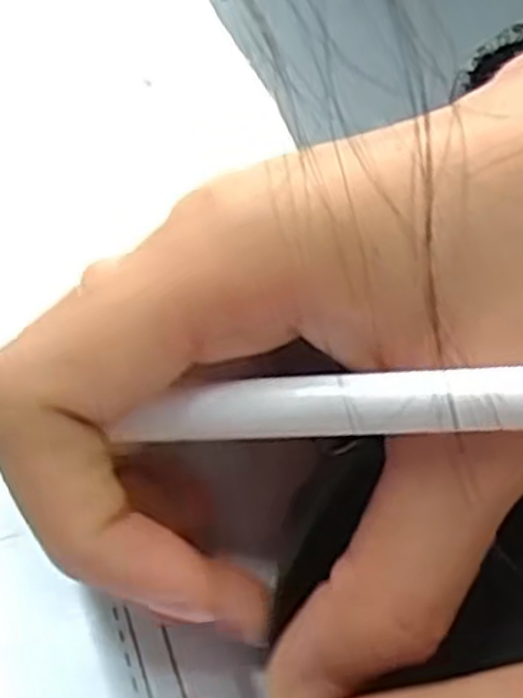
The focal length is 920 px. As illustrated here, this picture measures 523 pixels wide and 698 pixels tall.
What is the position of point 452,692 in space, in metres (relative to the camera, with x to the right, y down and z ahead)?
(0.029, 0.052, 0.138)

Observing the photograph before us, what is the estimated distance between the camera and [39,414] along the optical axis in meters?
0.127

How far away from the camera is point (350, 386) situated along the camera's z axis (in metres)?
0.136

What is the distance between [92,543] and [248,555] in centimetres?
4.8

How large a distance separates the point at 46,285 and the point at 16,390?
55.1cm

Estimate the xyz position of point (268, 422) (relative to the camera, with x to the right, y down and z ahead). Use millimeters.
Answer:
(1, 11, 139)

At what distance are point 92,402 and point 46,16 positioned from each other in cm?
49.8

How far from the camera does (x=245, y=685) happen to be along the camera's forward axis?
0.517 feet

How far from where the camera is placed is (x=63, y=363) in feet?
0.417

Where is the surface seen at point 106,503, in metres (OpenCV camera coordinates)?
(-0.022, 0.022, 0.133)

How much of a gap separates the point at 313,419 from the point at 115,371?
3.0 centimetres

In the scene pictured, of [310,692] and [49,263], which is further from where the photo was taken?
[49,263]

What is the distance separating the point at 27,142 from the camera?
2.041ft

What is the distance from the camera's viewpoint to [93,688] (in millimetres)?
157

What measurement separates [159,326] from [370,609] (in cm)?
5.4

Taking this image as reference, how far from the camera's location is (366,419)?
0.444 feet

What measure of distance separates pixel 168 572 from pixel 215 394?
0.090 ft

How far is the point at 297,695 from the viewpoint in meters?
0.144

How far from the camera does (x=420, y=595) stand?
0.453 feet
